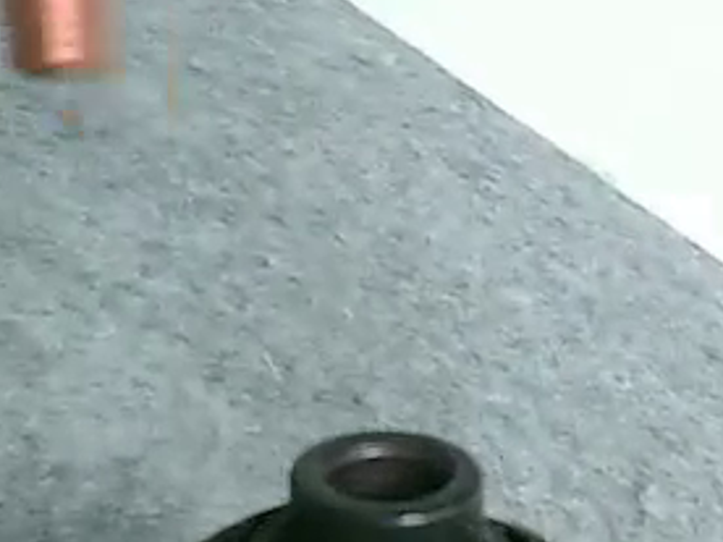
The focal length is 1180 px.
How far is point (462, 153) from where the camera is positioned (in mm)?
419

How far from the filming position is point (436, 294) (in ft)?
1.107

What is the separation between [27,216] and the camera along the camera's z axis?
295 mm

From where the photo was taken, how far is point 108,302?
0.920ft

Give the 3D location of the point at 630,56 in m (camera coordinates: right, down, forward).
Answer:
(0.099, -0.080, 0.436)

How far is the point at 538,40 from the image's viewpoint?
0.455m

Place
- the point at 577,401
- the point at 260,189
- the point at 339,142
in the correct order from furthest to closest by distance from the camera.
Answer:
the point at 339,142, the point at 260,189, the point at 577,401

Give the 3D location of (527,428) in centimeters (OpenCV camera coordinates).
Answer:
(4.3, 4.1, 30.3)

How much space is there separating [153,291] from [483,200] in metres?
0.143

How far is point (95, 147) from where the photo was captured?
33.1 cm

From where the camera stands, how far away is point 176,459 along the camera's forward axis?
24.8 cm

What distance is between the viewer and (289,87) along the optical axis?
0.407 meters

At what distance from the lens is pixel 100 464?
0.786 feet

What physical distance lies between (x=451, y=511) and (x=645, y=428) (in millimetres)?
227

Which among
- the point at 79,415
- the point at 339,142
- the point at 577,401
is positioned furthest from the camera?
the point at 339,142

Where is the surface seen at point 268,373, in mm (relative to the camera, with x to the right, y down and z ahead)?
(-22, 24, 282)

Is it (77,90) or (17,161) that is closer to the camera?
(17,161)

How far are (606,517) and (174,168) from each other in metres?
0.153

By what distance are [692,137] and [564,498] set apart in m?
0.193

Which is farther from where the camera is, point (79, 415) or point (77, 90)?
point (77, 90)

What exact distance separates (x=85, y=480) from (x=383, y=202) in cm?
16.0

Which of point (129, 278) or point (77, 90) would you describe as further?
point (77, 90)

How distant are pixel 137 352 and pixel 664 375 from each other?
0.163 meters
